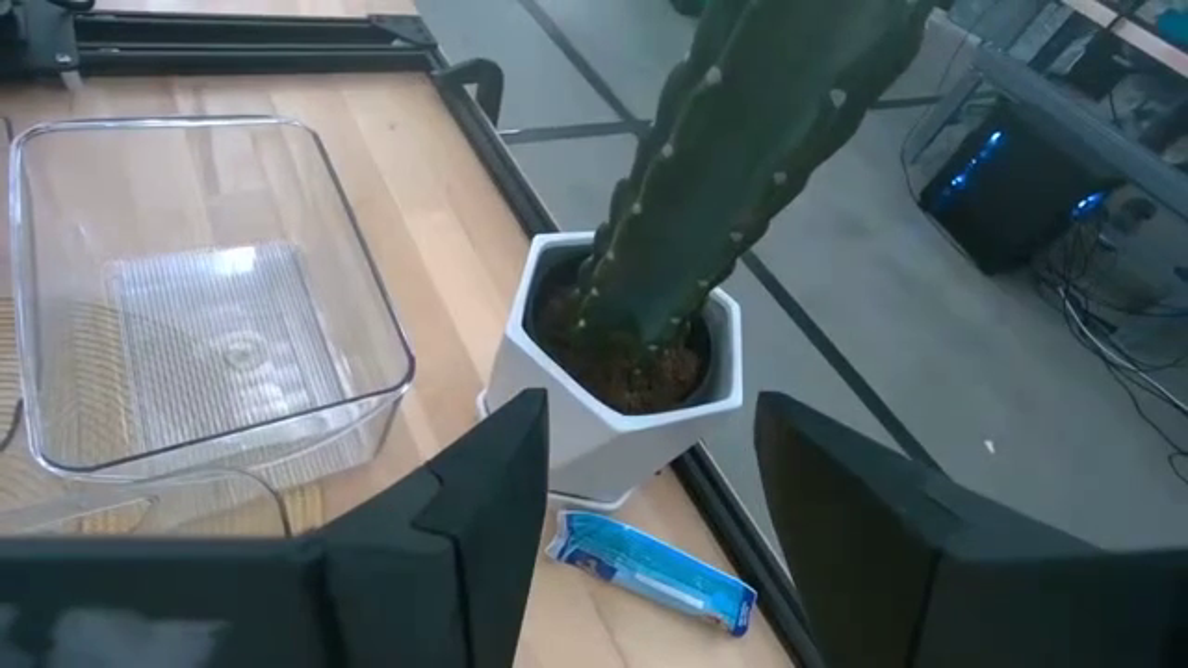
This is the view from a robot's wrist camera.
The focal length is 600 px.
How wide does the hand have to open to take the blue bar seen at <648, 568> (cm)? 3.5 cm.
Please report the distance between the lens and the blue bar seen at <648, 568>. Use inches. 14.3 in.
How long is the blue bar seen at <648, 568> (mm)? 131 mm.
